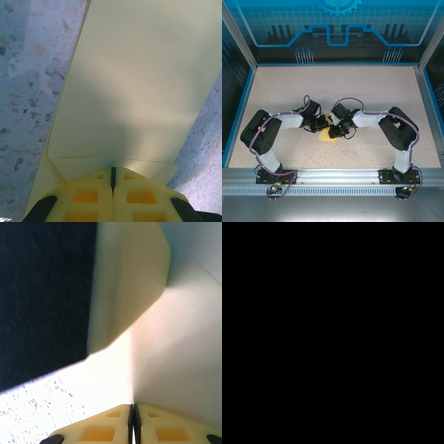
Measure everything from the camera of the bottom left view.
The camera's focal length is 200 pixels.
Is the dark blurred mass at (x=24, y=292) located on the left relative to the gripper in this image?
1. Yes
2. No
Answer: 1. Yes
